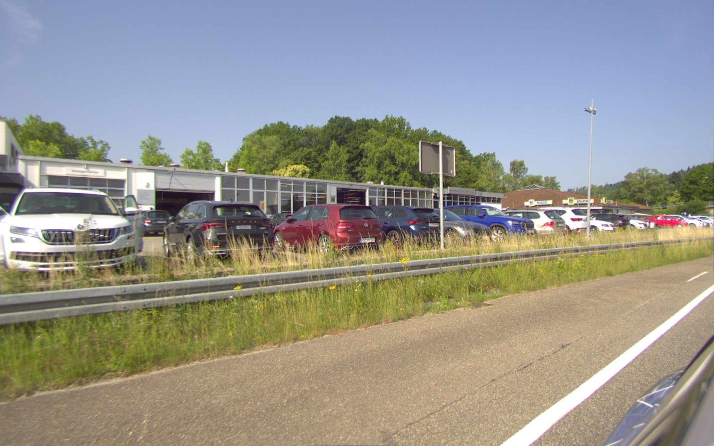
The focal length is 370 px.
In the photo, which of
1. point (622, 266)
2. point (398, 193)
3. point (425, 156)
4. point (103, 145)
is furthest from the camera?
point (103, 145)

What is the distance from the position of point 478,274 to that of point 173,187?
24.2 m

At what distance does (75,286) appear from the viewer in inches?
186

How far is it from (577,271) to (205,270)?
1003cm

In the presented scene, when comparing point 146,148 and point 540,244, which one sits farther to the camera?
point 146,148

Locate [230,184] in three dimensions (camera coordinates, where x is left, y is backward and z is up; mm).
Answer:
(10965, -33241, 2995)

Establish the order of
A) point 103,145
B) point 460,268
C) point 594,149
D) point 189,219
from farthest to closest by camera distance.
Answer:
point 103,145 → point 594,149 → point 189,219 → point 460,268

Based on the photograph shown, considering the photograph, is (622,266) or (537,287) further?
(622,266)

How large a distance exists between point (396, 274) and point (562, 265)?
614 cm

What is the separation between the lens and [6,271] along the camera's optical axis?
425 centimetres

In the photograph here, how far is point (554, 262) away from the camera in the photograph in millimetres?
10298

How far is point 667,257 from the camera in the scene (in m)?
14.6

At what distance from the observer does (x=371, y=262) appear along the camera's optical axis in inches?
272

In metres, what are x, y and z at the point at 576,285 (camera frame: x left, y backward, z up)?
(-5.57, -9.17, -1.61)

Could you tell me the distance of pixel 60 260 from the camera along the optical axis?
4948 millimetres

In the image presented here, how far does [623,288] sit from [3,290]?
434 inches

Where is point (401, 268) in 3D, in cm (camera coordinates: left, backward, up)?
(-96, -713, -92)

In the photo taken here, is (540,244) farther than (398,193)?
No

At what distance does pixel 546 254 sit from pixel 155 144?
76453mm

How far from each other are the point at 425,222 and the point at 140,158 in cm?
7115

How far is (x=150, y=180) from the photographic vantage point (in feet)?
84.3

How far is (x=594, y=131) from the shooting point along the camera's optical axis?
639 inches

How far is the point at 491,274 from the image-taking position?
28.4 ft
